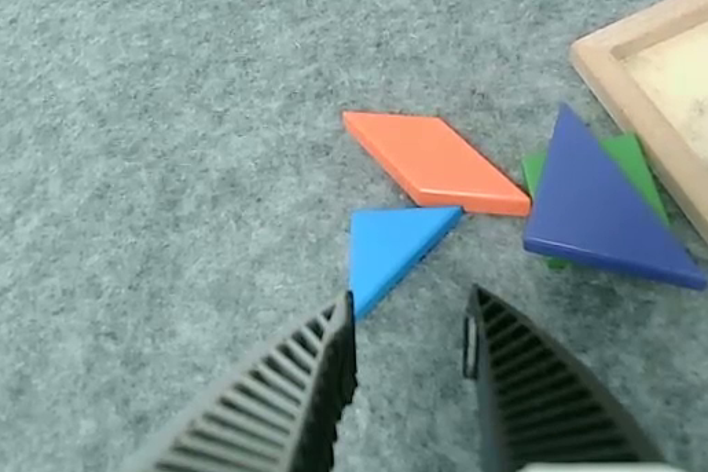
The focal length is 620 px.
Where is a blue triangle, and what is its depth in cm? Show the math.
Location: (395, 249)
Opposite edges: (355, 210), (413, 268)
Span in the image = sqrt((413 - 355)**2 + (268 - 210)**2) = 82 px
Actual span ~ 2.5 cm
Distance = focal length * actual span / span in the image = 620 * 2.5 / 82 = 18.9 cm
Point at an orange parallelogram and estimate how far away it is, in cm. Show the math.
Location: (435, 160)
Opposite edges: (408, 196), (459, 135)
Span in the image = sqrt((459 - 408)**2 + (196 - 135)**2) = 80 px
Actual span ~ 2.6 cm
Distance = focal length * actual span / span in the image = 620 * 2.6 / 80 = 20.1 cm
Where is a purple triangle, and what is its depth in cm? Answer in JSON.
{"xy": [601, 219], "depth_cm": 16.5}
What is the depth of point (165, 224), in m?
0.19
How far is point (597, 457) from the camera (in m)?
0.08
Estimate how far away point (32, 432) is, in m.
0.17
